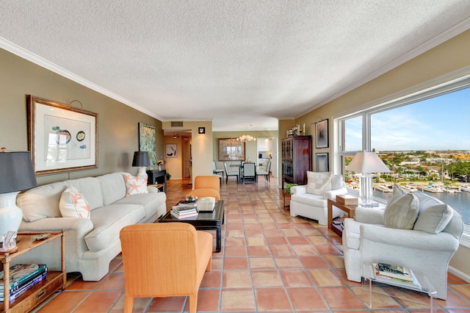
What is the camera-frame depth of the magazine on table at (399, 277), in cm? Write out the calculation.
Edge pixels: (373, 271), (417, 280)
Real size parallel to the image plane ≈ 35.1 cm
Size in pixels = √((417 - 373)² + (280 - 271)²) = 45 px
Focal length ≈ 200 px
Depth = focal length · real size / size in pixels = 200 · 35.1 / 45 = 156.0 cm
